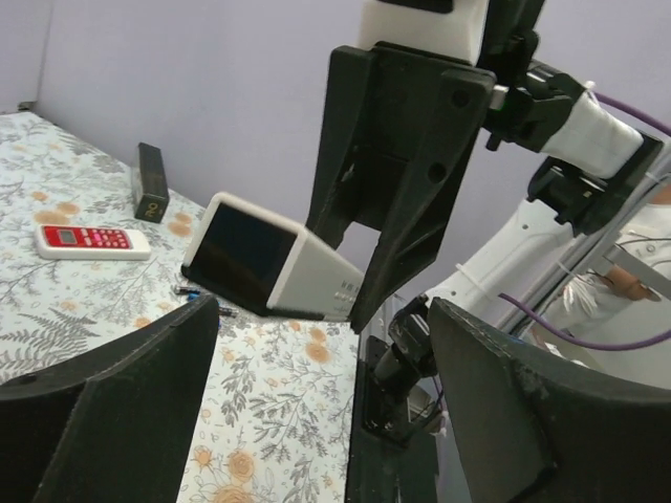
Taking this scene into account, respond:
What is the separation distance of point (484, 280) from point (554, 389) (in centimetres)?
47.3

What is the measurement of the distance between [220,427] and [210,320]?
330mm

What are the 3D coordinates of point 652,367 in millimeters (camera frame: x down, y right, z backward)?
(468, 1359, -1696)

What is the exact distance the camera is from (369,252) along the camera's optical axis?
32.89 inches

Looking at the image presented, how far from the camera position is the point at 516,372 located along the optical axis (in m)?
0.080

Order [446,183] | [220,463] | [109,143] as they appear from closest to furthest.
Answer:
1. [446,183]
2. [220,463]
3. [109,143]

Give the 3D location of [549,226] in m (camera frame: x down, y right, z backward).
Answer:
(-0.034, 0.266, -0.488)

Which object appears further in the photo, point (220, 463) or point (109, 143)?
point (109, 143)

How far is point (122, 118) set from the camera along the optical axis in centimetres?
77.6

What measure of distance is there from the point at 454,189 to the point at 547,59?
0.599 meters

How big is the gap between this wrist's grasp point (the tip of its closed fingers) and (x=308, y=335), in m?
0.482

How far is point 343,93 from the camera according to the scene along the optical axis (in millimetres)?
195

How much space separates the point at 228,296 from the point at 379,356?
1.905ft

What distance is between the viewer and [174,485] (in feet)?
0.347

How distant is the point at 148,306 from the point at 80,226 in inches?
6.55

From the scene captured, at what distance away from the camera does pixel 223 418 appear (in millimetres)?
430

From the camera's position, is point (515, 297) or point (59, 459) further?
point (515, 297)

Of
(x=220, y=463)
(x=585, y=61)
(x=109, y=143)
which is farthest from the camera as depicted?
(x=109, y=143)

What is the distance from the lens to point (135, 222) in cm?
63.2

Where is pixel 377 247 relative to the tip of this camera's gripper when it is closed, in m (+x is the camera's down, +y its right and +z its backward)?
(-0.021, 0.024, -0.037)

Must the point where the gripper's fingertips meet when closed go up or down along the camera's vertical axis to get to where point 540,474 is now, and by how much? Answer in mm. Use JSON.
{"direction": "down", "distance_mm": 20}

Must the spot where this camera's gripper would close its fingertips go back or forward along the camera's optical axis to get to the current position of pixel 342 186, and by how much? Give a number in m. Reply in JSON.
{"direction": "forward", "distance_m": 0.061}

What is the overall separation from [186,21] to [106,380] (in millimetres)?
781

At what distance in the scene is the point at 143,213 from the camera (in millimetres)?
637

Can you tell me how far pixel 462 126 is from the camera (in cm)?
17.7

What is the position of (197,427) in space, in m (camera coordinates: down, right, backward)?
(0.171, -0.129, -0.407)
